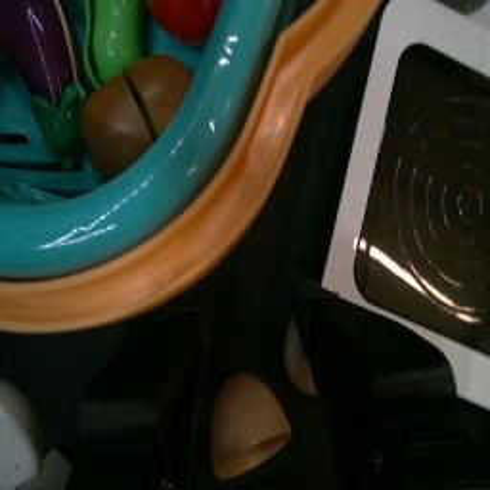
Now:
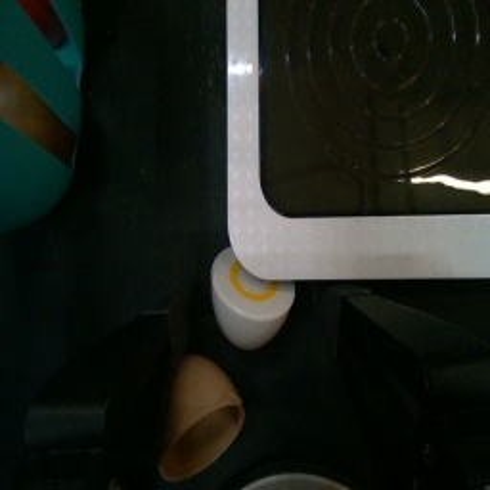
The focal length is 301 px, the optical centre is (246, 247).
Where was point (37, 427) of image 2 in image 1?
on the gripper
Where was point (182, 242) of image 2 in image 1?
[258, 266]
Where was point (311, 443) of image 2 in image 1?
[322, 474]
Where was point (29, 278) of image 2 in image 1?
hidden
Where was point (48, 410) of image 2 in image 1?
on the gripper
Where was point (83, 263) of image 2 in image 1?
hidden
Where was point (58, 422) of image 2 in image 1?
on the gripper
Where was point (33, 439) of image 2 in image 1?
on the gripper
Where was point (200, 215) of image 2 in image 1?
[278, 251]
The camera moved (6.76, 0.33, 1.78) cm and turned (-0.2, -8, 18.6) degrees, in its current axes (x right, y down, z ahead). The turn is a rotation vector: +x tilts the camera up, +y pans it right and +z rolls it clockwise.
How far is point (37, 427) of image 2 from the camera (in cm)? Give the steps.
Same point in image 1: it moves with the camera, so can't triangulate
Depth by eye: about 6.8 cm
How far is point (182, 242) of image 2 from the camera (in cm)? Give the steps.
Same point in image 1: (258, 266)
Lens distortion: small
Corrected for the turn = (258, 266) rotated by (0.2, 8, -18.6) degrees = (305, 254)
Parallax in x = 305 - 182 = 123 px
Pixels from centre = 305 - 246 = 59 px
Depth = (focal length * move right - pixels from centre * move ahead) / parallax = (301 * 6.76 - 59 * 1.78) / 123 = (2034.76 - 105.02) / 123 = 1929.74 / 123 = 15.7 cm
